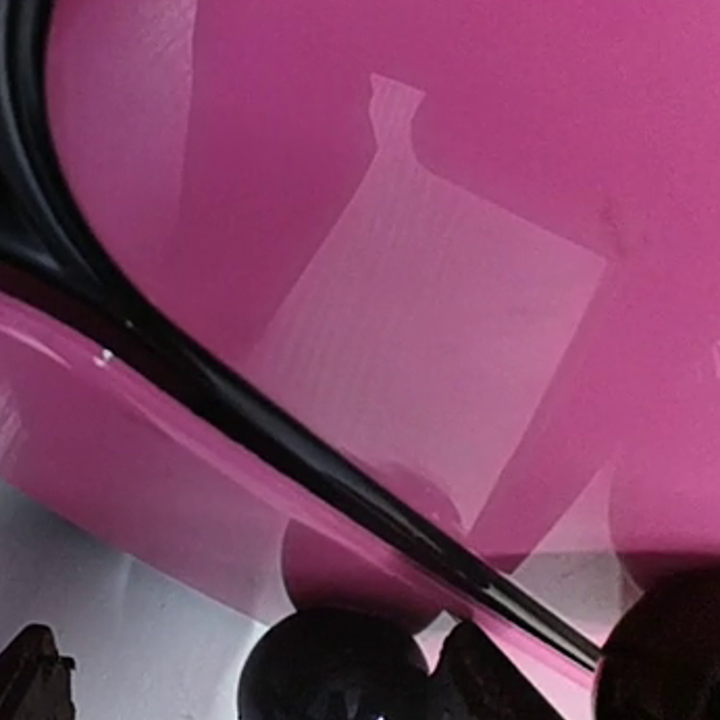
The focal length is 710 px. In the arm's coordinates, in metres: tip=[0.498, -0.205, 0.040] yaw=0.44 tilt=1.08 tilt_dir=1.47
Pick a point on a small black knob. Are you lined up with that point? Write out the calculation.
Small black knob: pixel (331, 687)
Where the gripper would land if lowered straight down: (251, 659)
Offset right in the image ~ 0.006 m
Offset up in the image ~ -0.004 m
Image right, in the arm's axes = (cos(yaw), sin(yaw)) = (cos(0.44), sin(0.44)) = (0.905, 0.426)
Image up, in the arm's axes = (-sin(yaw), cos(yaw)) = (-0.426, 0.905)
Move = offset right * image right + offset up * image up = 0.006 * (0.905, 0.426) + (-0.004) * (-0.426, 0.905) = (0.007, -0.001) m
Goal = tip + move = (0.498, -0.205) + (0.007, -0.001) = (0.505, -0.206) m
Distance to move = sqrt(0.007**2 + (-0.001)**2) = 0.007 m
Lined up (within 0.02 m)? 0.007 < 0.02, so yes
